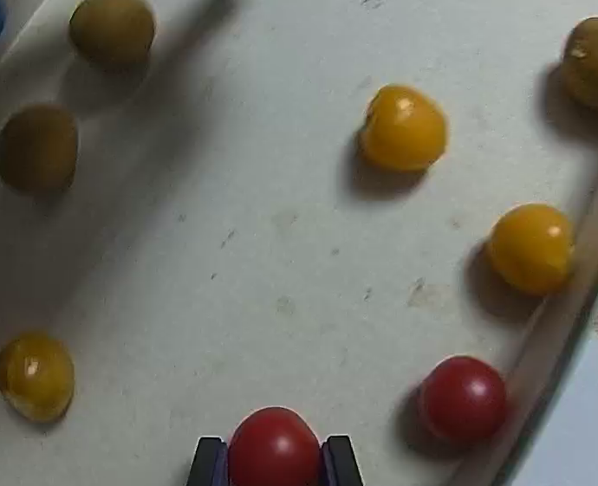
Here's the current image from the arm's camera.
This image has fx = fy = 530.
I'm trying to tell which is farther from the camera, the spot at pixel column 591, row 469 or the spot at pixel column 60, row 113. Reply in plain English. Looking at the spot at pixel column 591, row 469 and the spot at pixel column 60, row 113, the one further back is the spot at pixel column 60, row 113.
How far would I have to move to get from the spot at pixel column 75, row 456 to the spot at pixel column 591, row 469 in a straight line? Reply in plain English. The spot at pixel column 75, row 456 and the spot at pixel column 591, row 469 are 14 cm apart.
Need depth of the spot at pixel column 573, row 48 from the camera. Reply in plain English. Looking through the camera, the spot at pixel column 573, row 48 is about 13 cm away.
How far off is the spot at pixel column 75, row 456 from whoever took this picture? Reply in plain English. Looking through the camera, the spot at pixel column 75, row 456 is about 13 cm away.
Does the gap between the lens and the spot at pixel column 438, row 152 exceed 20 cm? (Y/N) N
